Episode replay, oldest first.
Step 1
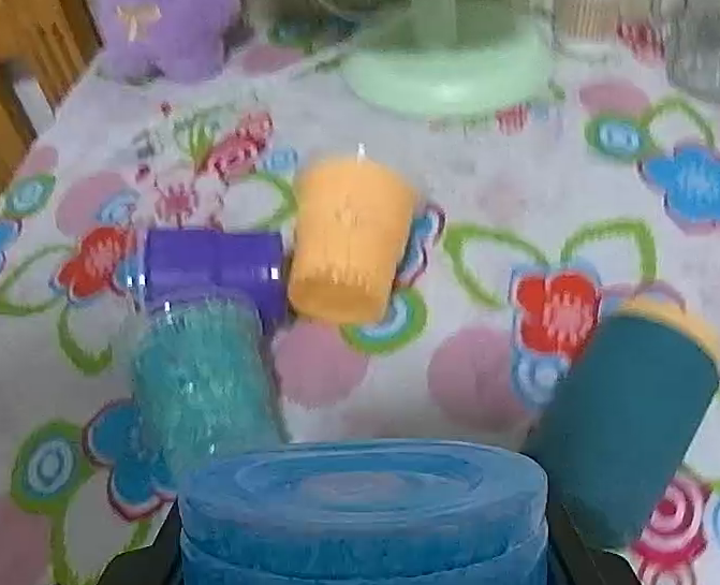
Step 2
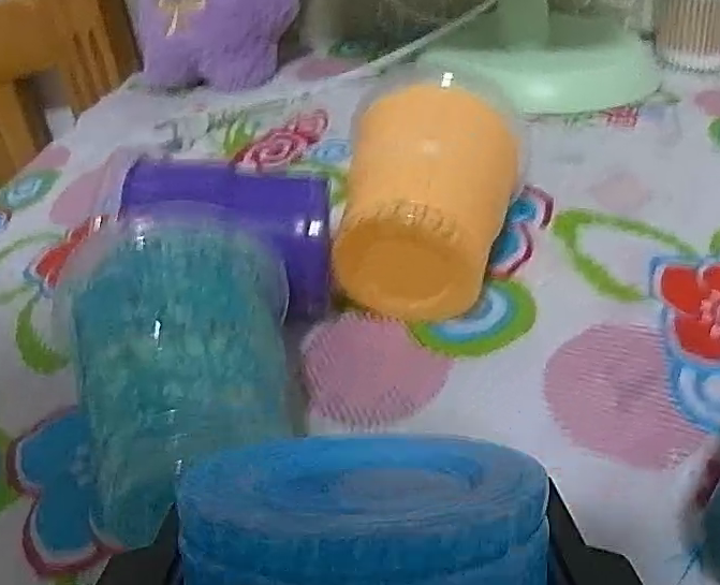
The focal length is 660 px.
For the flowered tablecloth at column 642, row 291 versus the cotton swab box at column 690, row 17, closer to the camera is the flowered tablecloth.
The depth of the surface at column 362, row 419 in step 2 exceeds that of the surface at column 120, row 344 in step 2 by 4.7 cm.
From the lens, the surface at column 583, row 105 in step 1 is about 47.2 cm away.
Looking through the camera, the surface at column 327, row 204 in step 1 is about 34.4 cm away.
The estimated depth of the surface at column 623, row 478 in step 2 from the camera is 17.7 cm.
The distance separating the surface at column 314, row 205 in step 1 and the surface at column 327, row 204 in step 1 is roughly 0.8 cm.
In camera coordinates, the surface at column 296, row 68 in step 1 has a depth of 53.8 cm.
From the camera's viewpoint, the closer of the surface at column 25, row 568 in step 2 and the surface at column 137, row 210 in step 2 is the surface at column 25, row 568 in step 2.
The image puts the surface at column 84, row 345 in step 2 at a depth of 17.2 cm.
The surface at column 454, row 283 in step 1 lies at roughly 37.7 cm from the camera.
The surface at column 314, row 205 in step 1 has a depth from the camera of 34.7 cm.
